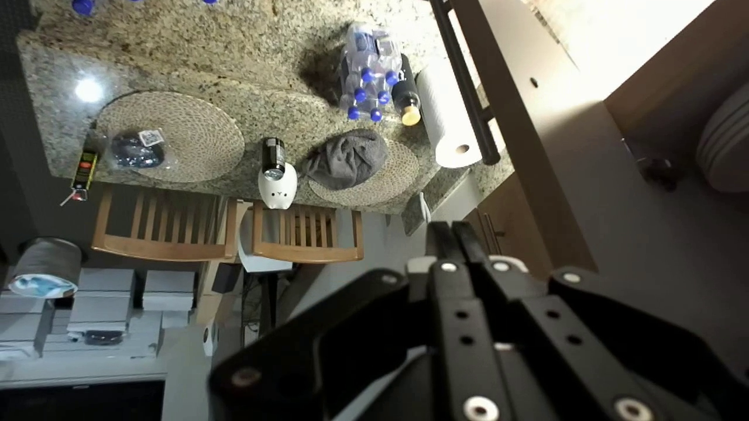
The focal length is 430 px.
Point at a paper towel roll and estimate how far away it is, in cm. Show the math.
Pixel: (448, 117)
Edge pixels: (430, 63), (461, 167)
Size in the image = √((461 - 430)² + (167 - 63)²) = 109 px
Real size ≈ 31.7 cm
Distance = focal length · real size / size in the image = 430 · 31.7 / 109 = 125.1 cm
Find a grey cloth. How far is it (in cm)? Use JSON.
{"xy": [349, 159], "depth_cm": 130.4}
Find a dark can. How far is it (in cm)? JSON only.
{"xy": [274, 154], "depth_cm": 123.9}
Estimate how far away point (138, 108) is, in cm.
110.2
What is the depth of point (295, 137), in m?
1.278
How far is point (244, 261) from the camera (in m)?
2.232
